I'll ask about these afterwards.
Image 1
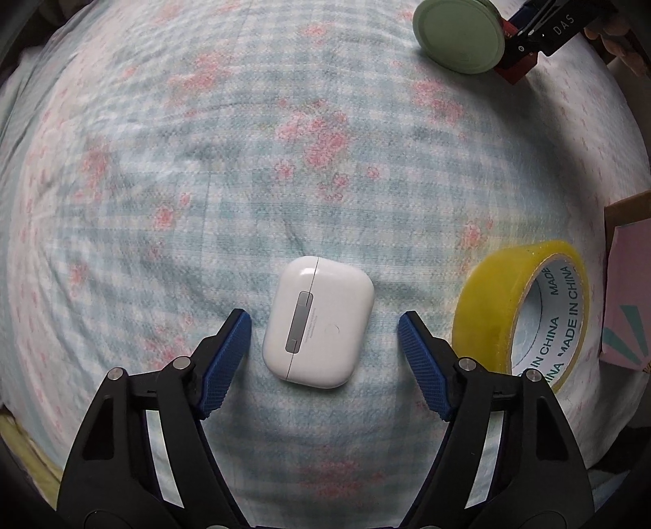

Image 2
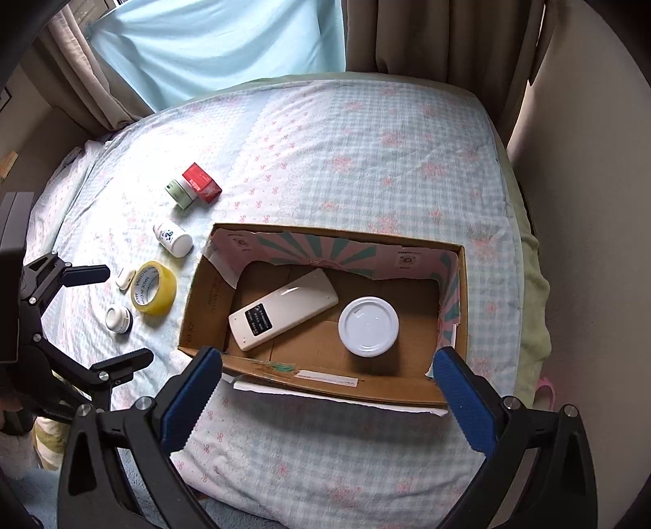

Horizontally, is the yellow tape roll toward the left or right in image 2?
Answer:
left
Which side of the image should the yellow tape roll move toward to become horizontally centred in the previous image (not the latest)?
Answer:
left
